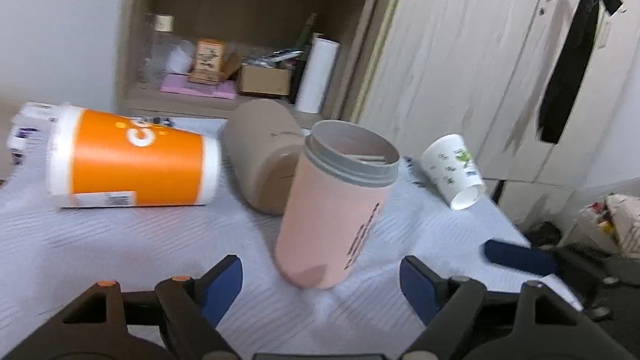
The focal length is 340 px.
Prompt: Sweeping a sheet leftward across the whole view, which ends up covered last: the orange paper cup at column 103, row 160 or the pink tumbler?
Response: the orange paper cup

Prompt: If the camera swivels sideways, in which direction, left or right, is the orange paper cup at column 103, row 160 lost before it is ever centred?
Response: right

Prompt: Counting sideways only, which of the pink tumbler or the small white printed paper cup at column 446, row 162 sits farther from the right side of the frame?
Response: the pink tumbler

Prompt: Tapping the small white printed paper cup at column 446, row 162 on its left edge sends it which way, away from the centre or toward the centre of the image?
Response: away from the centre

